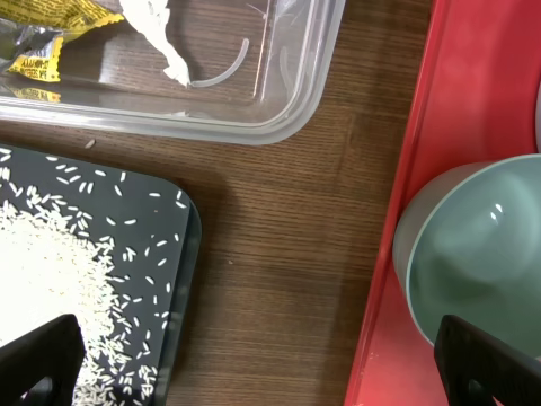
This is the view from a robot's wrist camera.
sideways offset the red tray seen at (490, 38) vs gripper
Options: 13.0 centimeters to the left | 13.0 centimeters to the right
13.0 centimeters to the right
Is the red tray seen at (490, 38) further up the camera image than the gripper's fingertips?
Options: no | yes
yes
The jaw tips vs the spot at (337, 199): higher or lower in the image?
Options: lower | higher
lower
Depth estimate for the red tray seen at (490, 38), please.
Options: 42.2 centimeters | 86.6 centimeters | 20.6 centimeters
20.6 centimeters
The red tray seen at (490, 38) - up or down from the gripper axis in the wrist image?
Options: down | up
up
